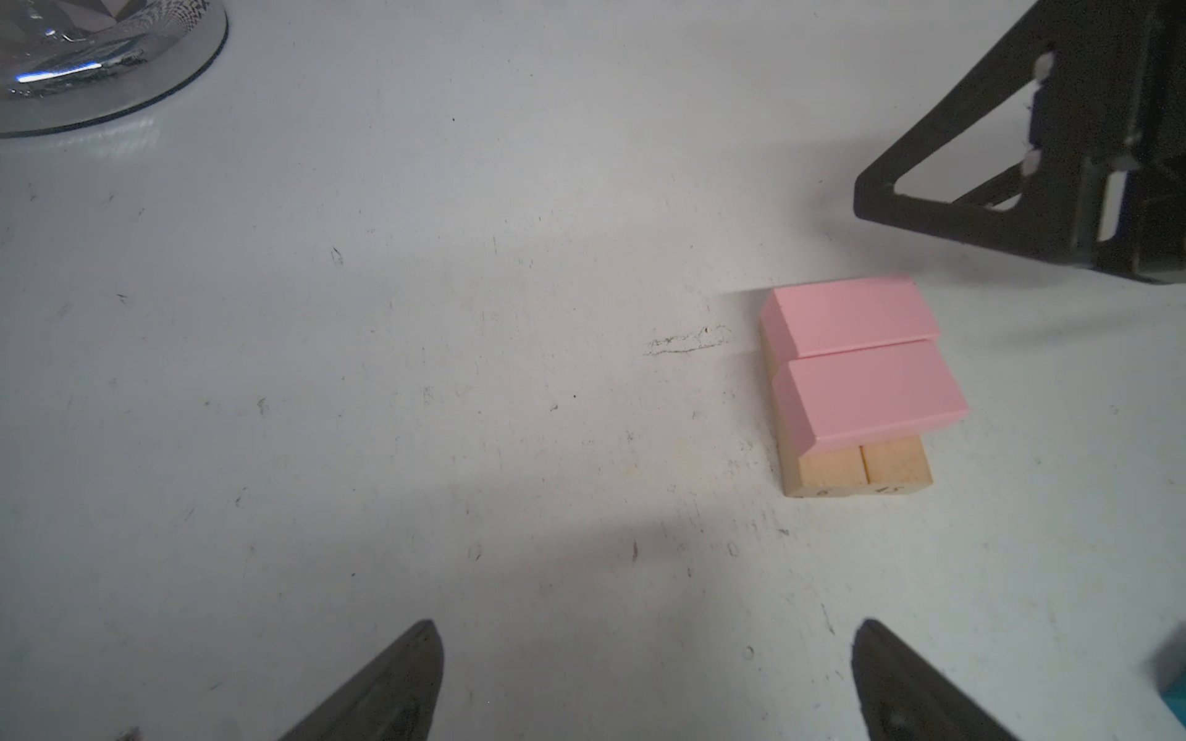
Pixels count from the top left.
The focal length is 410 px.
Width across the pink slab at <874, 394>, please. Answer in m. 0.03 meters.
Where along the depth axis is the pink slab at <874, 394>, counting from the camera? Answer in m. 0.15 meters.
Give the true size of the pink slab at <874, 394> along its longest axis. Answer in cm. 6 centimeters.
